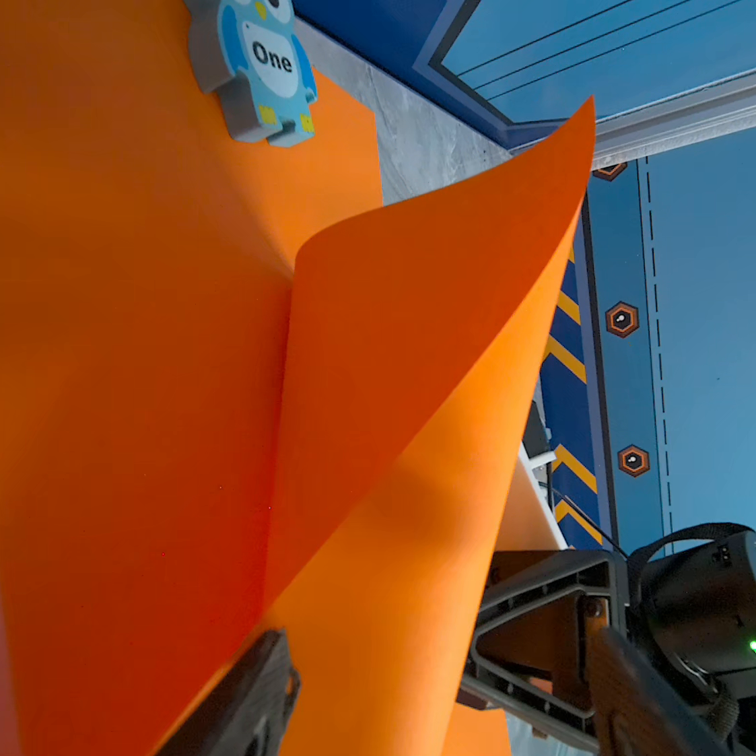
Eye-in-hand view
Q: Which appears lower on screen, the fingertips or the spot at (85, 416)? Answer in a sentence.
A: In the photo, the fingertips appear lower than the spot at (85, 416).
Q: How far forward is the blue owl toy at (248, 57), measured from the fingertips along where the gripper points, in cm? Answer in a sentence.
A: The approach-axis offset between the TCP and the blue owl toy at (248, 57) is 16.4 centimeters.
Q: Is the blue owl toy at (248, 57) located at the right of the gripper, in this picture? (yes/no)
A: No
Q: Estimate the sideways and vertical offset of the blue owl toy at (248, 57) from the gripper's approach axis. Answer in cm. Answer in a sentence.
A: The in-plane displacement from the gripper axis to the blue owl toy at (248, 57) amounts to 8.0 centimeters to the left and 12.1 centimeters up.
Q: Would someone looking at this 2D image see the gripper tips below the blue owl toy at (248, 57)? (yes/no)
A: Yes.
